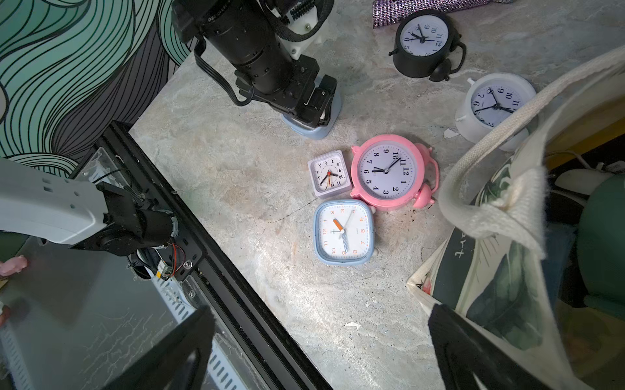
Which direction in the camera image, left or right, would you advise sending the gripper so it ends up farther from the white clock at (500, 92)?
Left.

If the wrist camera were remounted upside down, on which side of the black-rimmed round clock at (426, 37) would the gripper show up in its photos, left or right?
Right.

Which border of the image, right or left, is farther from the white clock at (500, 92)?
Left.

Moving sideways at a steady speed, the canvas bag at (508, 217) would exit the picture quickest by heading which way, left or right?
Right.

